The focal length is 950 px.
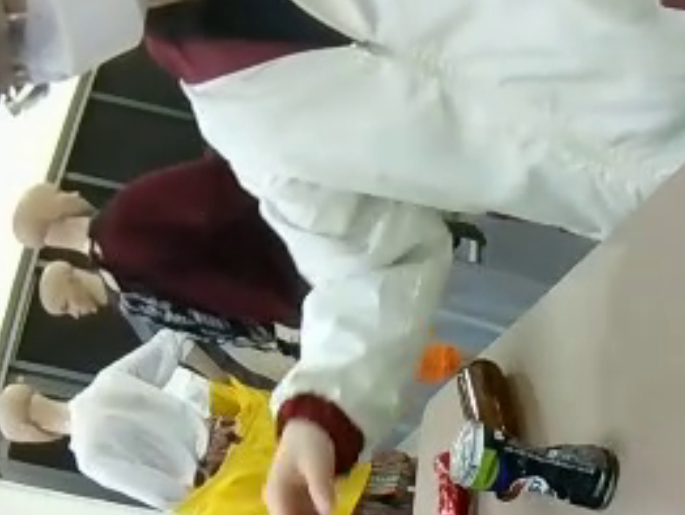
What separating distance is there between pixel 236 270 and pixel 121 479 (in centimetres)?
80.2

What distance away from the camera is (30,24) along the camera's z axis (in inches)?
27.47

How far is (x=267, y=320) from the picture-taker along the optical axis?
2225 mm

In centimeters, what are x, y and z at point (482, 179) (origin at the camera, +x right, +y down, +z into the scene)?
(12.5, -7.2, 84.9)

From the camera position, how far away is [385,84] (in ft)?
2.647

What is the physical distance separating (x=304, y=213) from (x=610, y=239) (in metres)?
0.293

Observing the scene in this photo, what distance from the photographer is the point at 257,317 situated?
87.20 inches

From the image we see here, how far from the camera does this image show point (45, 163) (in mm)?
5524

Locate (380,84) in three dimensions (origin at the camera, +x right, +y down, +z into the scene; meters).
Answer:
(0.031, -0.149, 0.808)

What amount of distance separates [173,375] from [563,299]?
6.199ft

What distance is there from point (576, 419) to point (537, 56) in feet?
1.107

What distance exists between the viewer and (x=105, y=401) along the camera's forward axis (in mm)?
2518

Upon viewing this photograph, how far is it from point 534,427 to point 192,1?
1.747 ft

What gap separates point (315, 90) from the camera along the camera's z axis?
32.45 inches

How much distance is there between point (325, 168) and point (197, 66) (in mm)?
150

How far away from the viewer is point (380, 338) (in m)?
0.923

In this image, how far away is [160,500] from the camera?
2593 mm

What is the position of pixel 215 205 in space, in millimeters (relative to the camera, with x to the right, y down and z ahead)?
(-282, -118, 2094)
